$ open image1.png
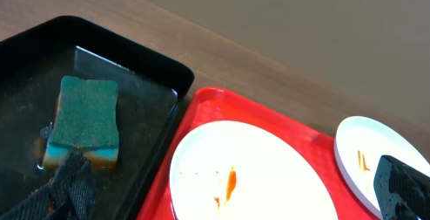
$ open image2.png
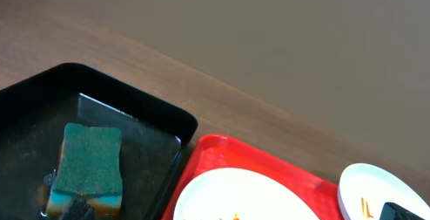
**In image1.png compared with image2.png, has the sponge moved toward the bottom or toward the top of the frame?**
toward the top

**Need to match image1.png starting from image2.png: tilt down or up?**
down

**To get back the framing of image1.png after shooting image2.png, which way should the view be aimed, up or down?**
down

